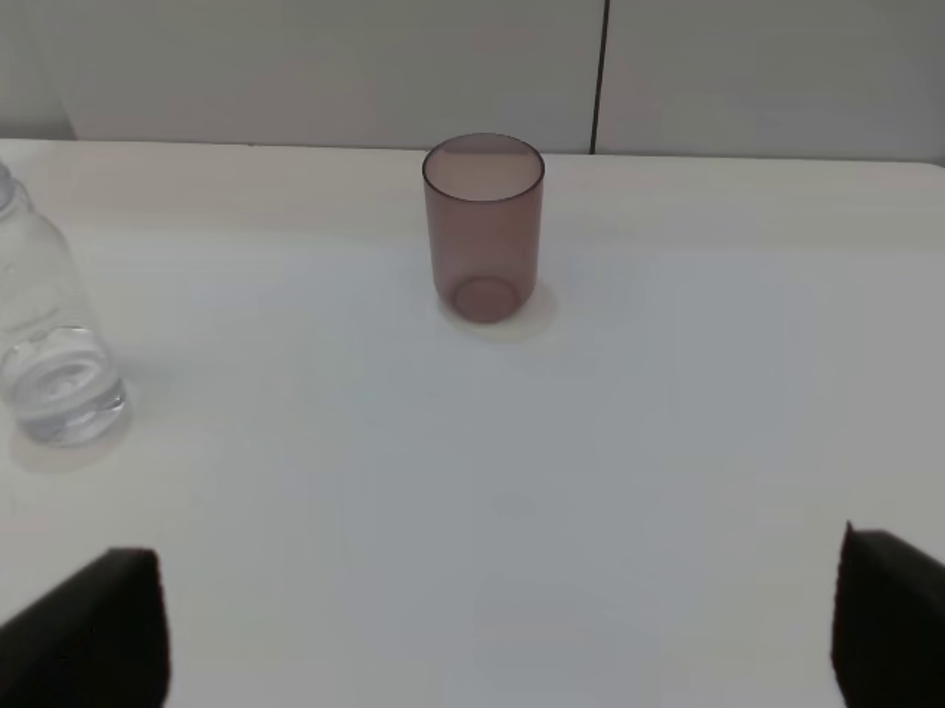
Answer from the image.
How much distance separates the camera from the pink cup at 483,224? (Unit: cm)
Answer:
About 50.0 cm from the camera.
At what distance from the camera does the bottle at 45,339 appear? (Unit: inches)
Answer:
It's 17.8 in away.
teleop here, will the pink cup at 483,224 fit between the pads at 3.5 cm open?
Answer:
no
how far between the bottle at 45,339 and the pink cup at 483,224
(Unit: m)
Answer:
~0.233 m
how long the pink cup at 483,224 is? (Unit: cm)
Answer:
It's 11.5 cm long.
